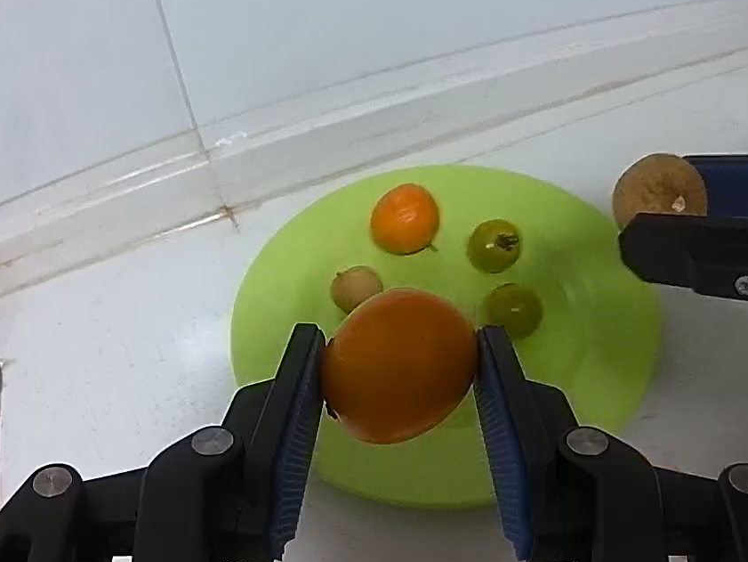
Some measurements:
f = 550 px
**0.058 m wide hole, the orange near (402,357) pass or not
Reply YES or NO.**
YES.

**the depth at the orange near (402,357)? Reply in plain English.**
Approximately 0.102 m.

